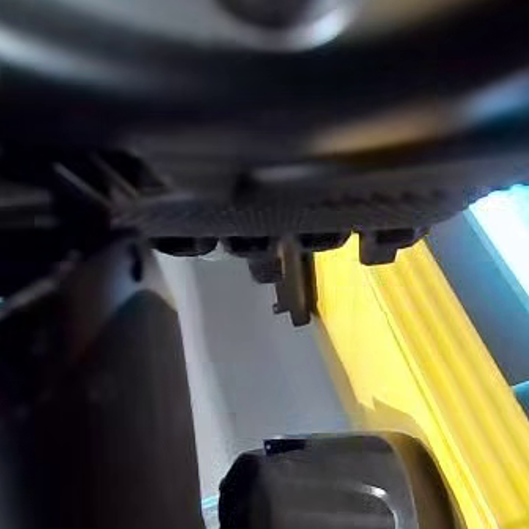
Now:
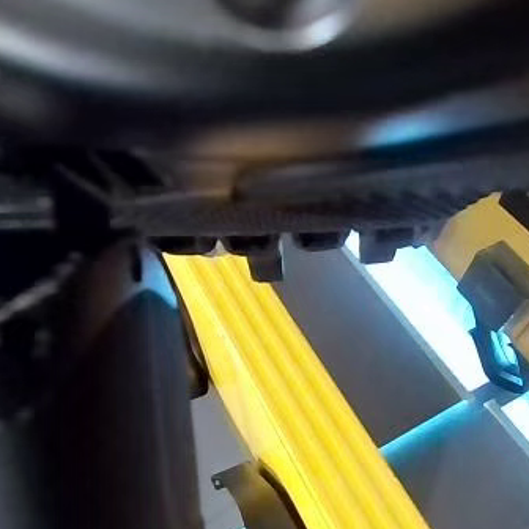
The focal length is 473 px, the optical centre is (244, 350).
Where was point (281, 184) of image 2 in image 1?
on the gripper
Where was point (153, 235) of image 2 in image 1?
on the gripper
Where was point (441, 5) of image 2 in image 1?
on the gripper
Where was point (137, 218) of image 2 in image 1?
on the gripper
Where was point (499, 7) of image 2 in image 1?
on the gripper
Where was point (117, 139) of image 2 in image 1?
on the gripper
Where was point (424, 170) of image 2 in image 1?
on the gripper
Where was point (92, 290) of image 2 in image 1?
on the gripper
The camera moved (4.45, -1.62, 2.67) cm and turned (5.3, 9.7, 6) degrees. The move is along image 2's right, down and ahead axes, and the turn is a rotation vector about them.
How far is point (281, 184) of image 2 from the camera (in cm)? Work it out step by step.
Match in image 1: it moves with the camera, so can't triangulate
Depth ~ 5.8 cm
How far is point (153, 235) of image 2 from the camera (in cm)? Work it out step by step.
Match in image 1: it moves with the camera, so can't triangulate
Depth ~ 6.6 cm
